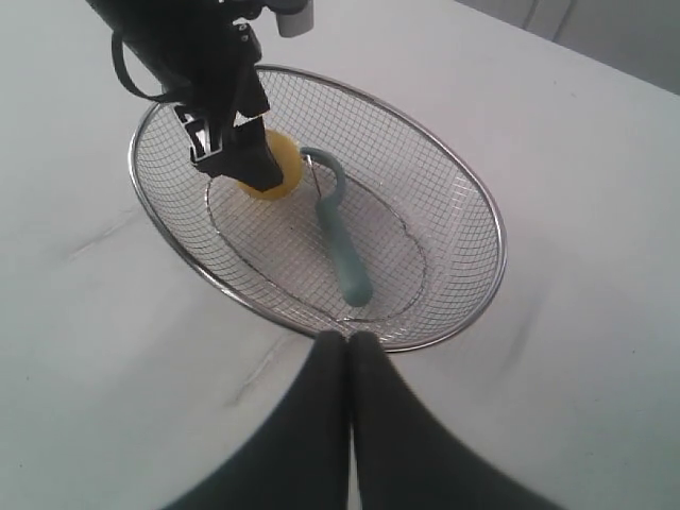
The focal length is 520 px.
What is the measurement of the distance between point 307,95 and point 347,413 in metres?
0.439

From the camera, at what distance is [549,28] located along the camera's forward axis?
877mm

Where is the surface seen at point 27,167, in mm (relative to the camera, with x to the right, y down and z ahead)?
(-280, -57, 475)

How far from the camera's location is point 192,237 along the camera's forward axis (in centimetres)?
43.2

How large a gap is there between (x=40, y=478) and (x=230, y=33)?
0.993ft

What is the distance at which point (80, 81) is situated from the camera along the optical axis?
1.772ft

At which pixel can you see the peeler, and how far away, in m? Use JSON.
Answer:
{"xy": [342, 239], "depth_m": 0.445}

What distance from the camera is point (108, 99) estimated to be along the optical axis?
1.738 ft

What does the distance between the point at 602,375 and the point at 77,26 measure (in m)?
0.627

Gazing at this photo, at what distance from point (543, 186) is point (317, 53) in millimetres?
287

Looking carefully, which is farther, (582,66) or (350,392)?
(582,66)

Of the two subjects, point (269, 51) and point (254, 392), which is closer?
point (254, 392)

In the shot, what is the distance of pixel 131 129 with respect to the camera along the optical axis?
0.510m

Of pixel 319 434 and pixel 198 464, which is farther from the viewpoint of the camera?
pixel 198 464

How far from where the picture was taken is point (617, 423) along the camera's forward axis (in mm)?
387

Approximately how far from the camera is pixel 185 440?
1.169 feet

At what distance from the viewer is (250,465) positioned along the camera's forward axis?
69 millimetres

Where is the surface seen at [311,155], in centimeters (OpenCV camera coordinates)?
(-2.7, -7.2, 50.0)
